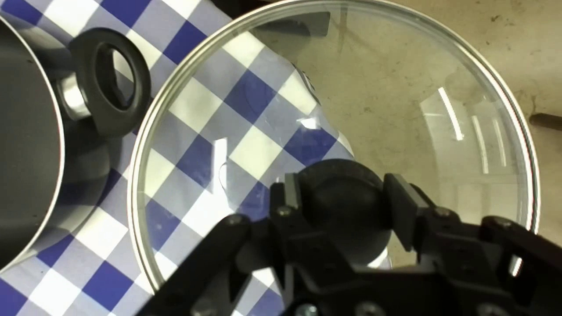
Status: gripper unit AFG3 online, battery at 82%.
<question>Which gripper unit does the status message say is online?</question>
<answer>The status message says that gripper unit AFG3 is online.</answer>
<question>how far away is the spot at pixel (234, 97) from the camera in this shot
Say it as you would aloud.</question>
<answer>thirty-four centimetres</answer>
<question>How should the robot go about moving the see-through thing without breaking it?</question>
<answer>Hold it firmly by its black knob and set it down gently, since it looks like glass.</answer>
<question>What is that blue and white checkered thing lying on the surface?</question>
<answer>It looks like a checkered cloth, such as a tablecloth or kitchen towel.</answer>
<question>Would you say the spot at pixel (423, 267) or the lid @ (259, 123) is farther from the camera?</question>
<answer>the lid @ (259, 123)</answer>
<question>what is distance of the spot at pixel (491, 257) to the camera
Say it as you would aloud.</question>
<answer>eleven centimetres</answer>
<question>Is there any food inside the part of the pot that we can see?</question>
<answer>No, none is visible.</answer>
